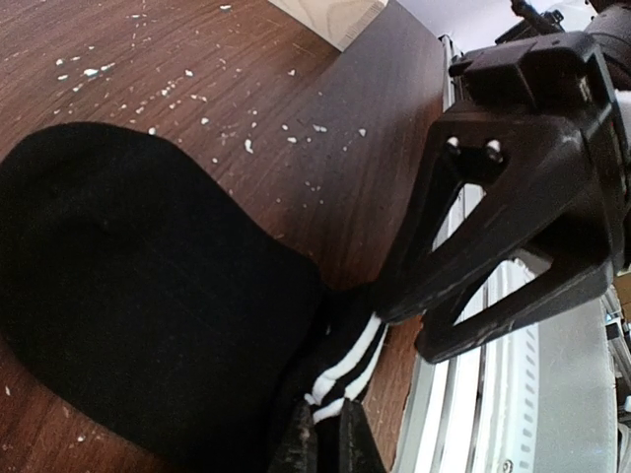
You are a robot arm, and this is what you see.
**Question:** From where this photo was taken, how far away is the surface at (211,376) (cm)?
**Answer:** About 8.5 cm

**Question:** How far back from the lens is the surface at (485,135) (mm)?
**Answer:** About 93 mm

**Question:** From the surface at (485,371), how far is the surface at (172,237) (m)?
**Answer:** About 0.176 m

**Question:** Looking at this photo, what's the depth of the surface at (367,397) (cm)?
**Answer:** About 11.7 cm

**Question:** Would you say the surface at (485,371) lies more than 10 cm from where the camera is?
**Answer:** Yes

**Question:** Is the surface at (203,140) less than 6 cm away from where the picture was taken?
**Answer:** No

